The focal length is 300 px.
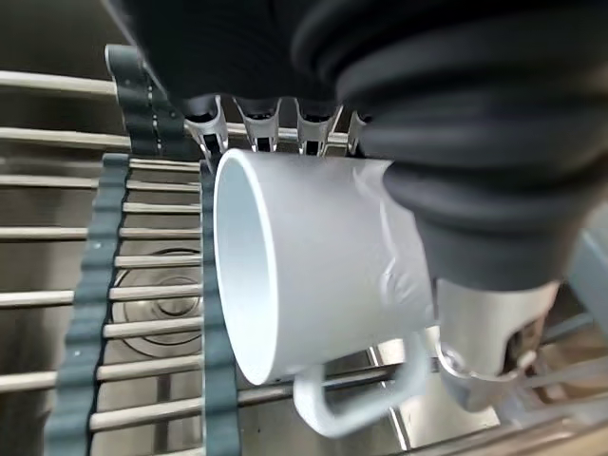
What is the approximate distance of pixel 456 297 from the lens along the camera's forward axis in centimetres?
7.2

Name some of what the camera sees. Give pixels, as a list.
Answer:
- white mug [313, 276]
- wire rack [85, 313]

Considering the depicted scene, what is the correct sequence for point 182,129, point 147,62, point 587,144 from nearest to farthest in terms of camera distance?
point 587,144
point 147,62
point 182,129

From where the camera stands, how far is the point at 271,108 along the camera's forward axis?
115 mm

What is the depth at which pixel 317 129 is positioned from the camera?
12.0 cm

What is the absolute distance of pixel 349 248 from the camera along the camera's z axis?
97mm

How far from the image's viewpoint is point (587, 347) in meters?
0.142

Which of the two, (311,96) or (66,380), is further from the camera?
(66,380)

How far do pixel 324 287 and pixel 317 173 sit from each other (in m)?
0.045

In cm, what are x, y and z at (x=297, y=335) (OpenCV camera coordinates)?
(-0.4, 2.9, 9.5)

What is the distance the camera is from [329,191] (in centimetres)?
10.7

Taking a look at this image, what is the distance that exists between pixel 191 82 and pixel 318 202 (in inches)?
2.02

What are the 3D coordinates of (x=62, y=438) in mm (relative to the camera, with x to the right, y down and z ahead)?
(-101, 78, 120)

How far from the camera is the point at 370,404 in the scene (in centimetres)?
11.2

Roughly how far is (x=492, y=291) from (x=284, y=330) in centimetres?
5.7

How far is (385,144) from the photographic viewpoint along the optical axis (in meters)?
0.062

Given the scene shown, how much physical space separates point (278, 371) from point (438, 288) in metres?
0.062

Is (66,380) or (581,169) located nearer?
(581,169)
